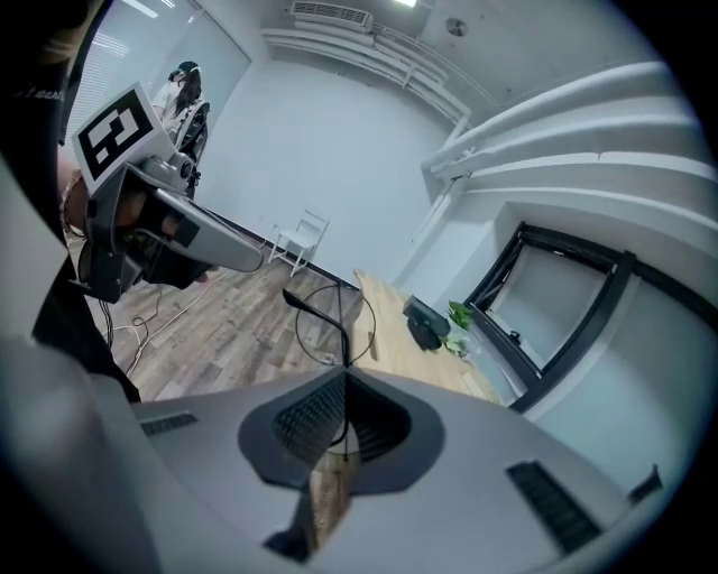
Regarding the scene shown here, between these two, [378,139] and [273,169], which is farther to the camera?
[273,169]

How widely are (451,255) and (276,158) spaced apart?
2404 mm

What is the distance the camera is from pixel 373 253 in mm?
2262

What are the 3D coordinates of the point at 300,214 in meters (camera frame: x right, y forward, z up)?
(-0.698, 2.116, 0.945)

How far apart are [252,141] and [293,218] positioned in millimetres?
1275

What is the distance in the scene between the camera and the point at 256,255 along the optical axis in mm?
147

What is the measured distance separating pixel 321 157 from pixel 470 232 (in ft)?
6.268

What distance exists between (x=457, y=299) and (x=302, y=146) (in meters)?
2.497

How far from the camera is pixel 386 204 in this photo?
2.014 m

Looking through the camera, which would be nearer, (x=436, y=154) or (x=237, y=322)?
(x=237, y=322)

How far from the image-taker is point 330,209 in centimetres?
207.5

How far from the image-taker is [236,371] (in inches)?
32.06

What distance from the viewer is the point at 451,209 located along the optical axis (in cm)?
168.3

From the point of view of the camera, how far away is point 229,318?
107.2 centimetres

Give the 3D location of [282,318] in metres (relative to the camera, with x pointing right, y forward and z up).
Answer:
(-0.605, 1.385, -0.289)

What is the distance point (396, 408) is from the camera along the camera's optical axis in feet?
0.202

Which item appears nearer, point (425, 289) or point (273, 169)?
point (425, 289)

